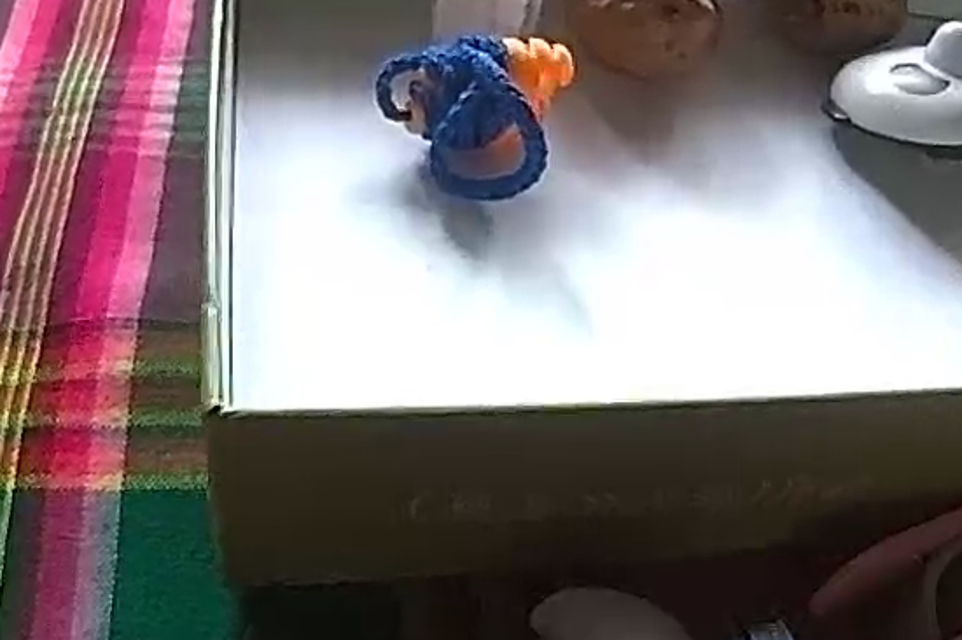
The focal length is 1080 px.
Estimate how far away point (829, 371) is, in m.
0.169
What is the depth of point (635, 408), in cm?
11.0
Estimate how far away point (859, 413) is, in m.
0.119
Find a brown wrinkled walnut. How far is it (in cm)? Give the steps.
Pixel: (648, 11)
Edges: (569, 16), (719, 16)
Span in the image = 719 − 569 = 150 px
Real span ≈ 2.8 cm
Distance = focal length × real span / span in the image = 1080 × 2.8 / 150 = 20.2 cm
